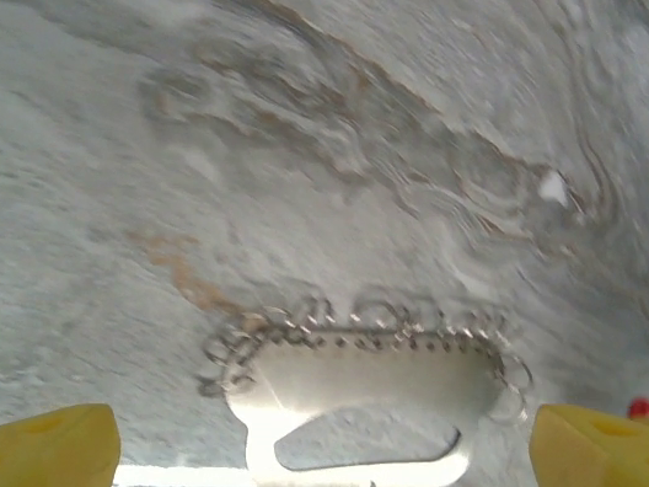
[request] Depth-wise, point (x=594, y=274) or point (x=363, y=314): which comes first? Use a full sentence.
[reply] Weighing point (x=594, y=274) against point (x=363, y=314) for camera distance, the nearer is point (x=363, y=314).
